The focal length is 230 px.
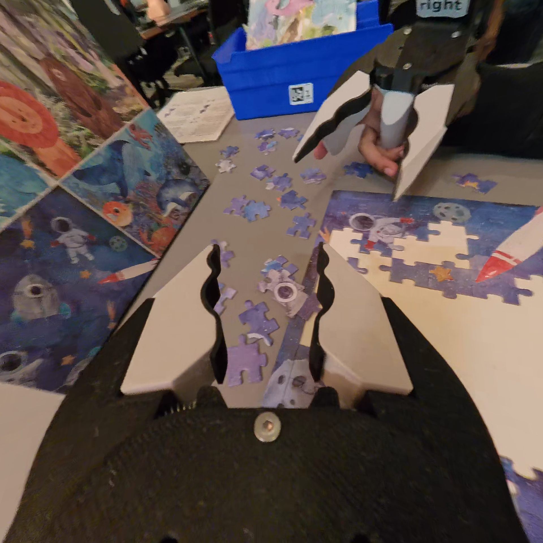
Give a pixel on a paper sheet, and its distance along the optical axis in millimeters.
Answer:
(200,117), 509 millimeters

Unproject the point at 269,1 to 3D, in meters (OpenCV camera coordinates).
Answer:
(-0.004, -0.568, 0.479)

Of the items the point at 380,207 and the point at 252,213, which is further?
the point at 252,213

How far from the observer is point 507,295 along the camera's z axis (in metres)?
0.185

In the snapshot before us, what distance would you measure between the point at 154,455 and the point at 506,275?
0.272m

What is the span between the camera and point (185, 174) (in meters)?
0.314

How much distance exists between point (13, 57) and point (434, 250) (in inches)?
15.81

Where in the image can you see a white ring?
(283, 289)

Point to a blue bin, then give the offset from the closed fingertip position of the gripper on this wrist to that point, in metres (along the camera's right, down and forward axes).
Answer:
(279, 67), offset (0.013, -0.328, 0.230)

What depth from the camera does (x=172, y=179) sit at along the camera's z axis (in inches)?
11.72

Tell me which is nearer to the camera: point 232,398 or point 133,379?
point 133,379

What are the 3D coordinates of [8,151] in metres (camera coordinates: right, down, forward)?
(-0.207, -0.094, 0.180)

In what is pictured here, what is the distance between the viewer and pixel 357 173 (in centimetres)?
30.9

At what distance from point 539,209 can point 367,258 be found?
179 mm

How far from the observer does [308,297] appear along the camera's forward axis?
0.212 meters

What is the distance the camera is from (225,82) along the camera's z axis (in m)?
0.413

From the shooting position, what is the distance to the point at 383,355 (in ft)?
0.230

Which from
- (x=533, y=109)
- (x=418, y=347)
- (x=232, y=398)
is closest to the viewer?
(x=418, y=347)

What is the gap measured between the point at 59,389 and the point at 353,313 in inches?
9.65

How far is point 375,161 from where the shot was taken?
10.28 inches
